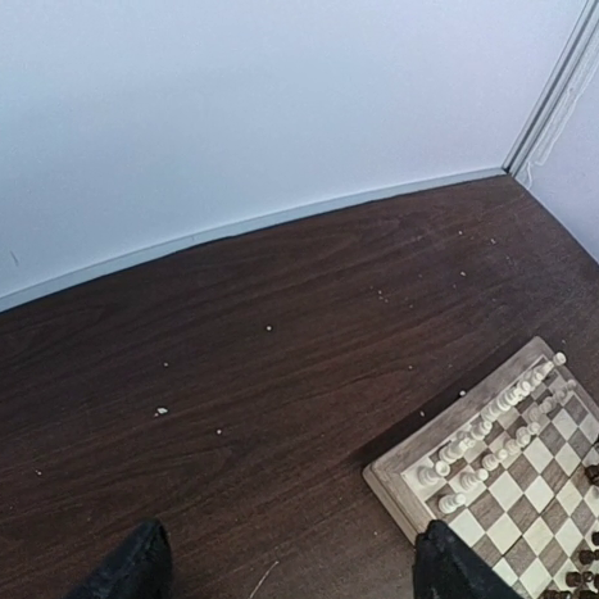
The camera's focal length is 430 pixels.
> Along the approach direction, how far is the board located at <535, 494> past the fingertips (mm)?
190 mm
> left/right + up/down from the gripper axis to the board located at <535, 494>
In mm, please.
236 mm to the right, 211 mm down
